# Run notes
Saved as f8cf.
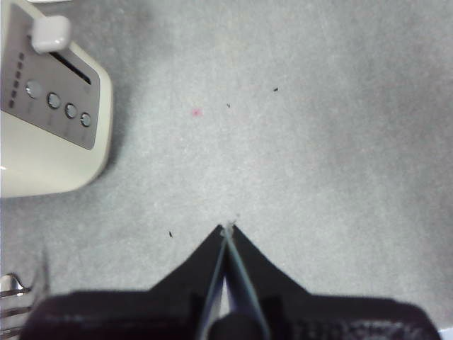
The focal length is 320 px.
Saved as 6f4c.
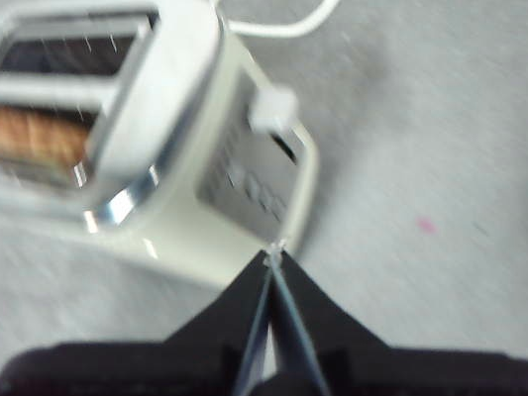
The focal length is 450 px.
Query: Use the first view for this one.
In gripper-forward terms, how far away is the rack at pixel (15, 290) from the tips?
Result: Approximately 14.8 centimeters
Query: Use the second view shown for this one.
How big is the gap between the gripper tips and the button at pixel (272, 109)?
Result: Approximately 13.7 centimeters
